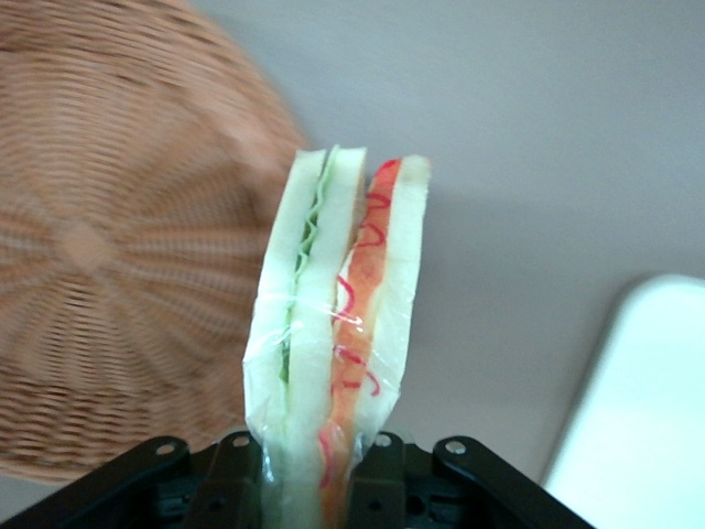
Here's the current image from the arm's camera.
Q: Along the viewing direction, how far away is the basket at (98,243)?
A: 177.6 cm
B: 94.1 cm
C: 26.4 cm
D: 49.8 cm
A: C
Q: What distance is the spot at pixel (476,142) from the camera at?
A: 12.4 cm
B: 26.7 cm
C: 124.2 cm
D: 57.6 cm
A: B
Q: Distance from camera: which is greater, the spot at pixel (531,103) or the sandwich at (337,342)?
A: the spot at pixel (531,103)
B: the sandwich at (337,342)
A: A
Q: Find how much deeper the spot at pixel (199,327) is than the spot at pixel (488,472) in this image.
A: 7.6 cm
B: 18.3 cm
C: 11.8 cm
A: B
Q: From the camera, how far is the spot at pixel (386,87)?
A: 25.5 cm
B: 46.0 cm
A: A
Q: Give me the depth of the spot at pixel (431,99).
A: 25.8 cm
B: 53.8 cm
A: A
